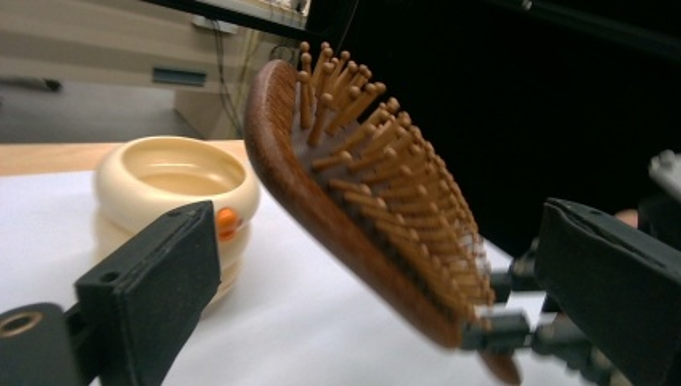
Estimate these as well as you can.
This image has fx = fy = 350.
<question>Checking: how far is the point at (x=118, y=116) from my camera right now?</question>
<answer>169.6 cm</answer>
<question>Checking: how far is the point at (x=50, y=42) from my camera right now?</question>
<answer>107.1 cm</answer>
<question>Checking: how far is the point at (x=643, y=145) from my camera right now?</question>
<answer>93.7 cm</answer>
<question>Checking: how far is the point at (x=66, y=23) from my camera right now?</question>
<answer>106.5 cm</answer>
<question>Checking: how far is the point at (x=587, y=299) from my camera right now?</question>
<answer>7.7 cm</answer>
